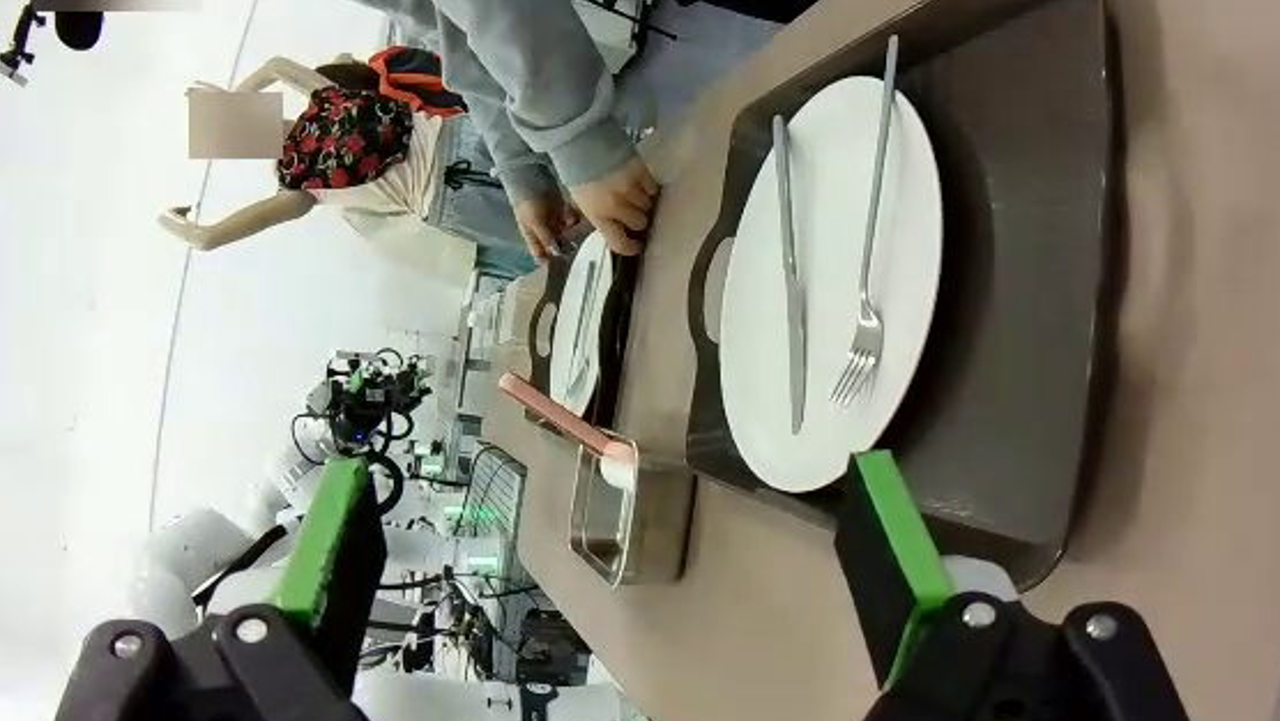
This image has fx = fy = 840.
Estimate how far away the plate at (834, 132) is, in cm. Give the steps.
True span ≈ 25.4 cm
Edge pixels: (790, 492), (873, 78)
Span in pixels = √((873 - 790)² + (492 - 78)²) = 422 px
Depth = focal length · true span / span in pixels = 840 · 25.4 / 422 = 50.6 cm
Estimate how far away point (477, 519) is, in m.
2.666
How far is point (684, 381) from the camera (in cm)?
74.5
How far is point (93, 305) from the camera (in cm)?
364.4
